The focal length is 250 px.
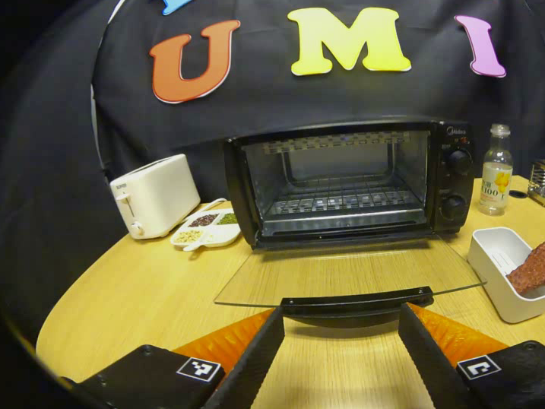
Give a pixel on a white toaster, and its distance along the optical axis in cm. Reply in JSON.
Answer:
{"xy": [155, 194], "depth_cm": 46.9}

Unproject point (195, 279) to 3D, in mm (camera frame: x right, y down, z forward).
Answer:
(-119, 120, 332)

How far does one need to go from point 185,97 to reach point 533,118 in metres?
1.12

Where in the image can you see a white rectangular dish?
[502, 268]

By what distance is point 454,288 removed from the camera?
0.18 metres

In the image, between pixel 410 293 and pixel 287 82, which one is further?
pixel 287 82

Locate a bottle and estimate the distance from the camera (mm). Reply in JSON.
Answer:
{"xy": [497, 169], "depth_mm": 260}

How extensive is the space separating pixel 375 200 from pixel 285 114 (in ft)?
1.20

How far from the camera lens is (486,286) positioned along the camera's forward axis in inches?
6.28

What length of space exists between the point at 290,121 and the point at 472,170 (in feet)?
1.50

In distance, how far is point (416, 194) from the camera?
0.30 meters

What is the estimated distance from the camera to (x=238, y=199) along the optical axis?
1.098 ft

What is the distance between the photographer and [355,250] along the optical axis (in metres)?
0.31

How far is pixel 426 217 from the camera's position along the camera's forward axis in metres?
0.27

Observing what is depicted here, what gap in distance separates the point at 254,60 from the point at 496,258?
2.346 ft

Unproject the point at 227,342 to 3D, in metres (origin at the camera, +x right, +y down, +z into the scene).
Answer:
(-0.028, 0.076, 0.102)

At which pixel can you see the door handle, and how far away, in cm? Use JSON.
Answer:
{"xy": [357, 302], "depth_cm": 16.9}

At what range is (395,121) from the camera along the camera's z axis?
24.4 cm

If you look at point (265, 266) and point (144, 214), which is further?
point (144, 214)

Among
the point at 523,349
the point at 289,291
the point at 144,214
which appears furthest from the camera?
the point at 144,214

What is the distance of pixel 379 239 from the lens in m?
0.30

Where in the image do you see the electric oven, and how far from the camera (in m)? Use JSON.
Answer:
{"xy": [346, 182], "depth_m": 0.462}
